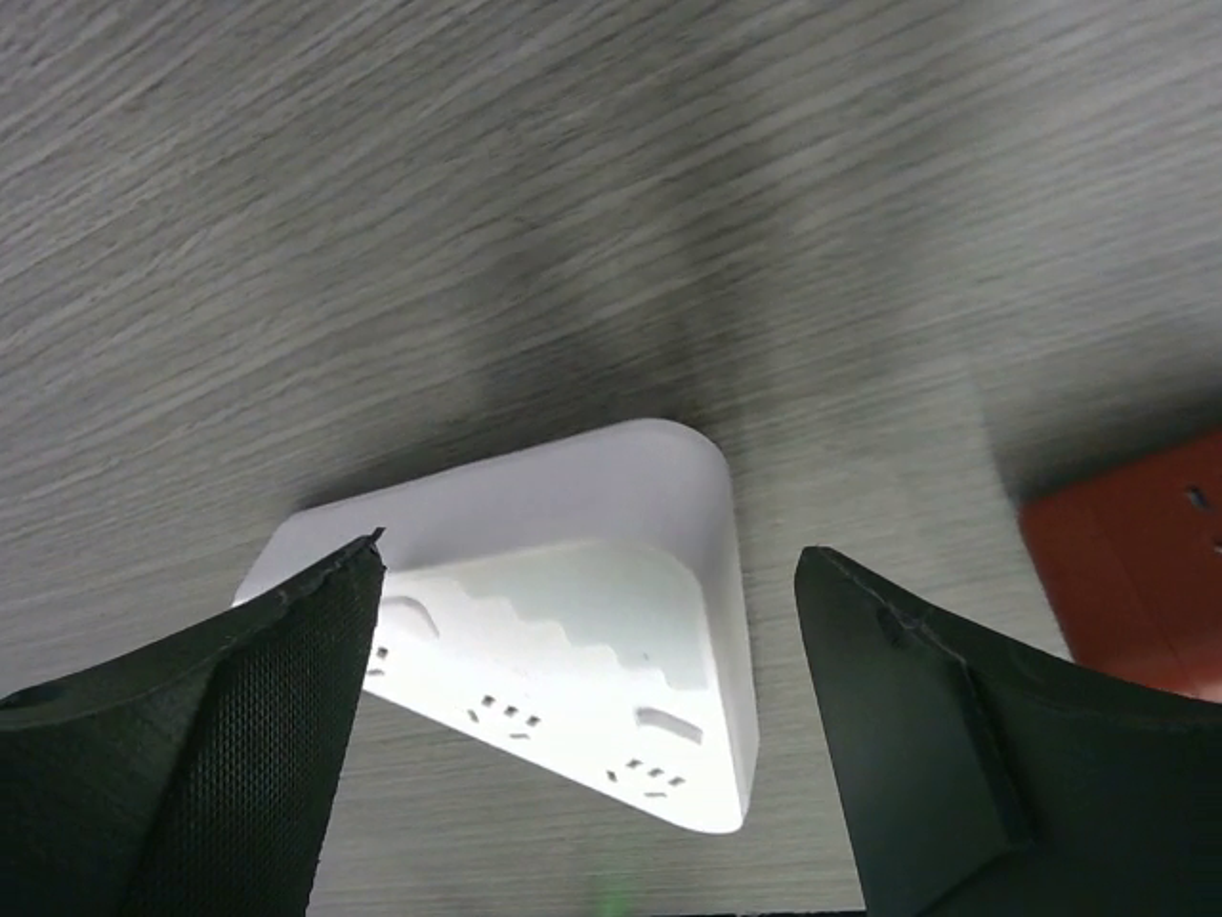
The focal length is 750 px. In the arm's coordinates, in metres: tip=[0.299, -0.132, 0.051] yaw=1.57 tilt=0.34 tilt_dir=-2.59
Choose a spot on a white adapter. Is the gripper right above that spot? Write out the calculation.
White adapter: at (562, 619)
Where the gripper would land: (596, 554)
Gap right in the image ≈ -0.005 m
Gap up in the image ≈ -0.011 m
Image right, in the arm's axes = (cos(yaw), sin(yaw)) = (cos(1.57), sin(1.57)) = (0.001, 1.000)
Image up, in the arm's axes = (-sin(yaw), cos(yaw)) = (-1.000, 0.001)
Move = gap right × image right + gap up × image up = -0.005 × (0.001, 1.000) + (-0.011) × (-1.000, 0.001) = (0.011, -0.005) m
New position = tip + move = (0.299, -0.132) + (0.011, -0.005) = (0.310, -0.137) m
Distance to move = √(0.011² + (-0.005)²) = 0.012 m
Lined up (within 0.02 m)? 0.012 < 0.02, so yes
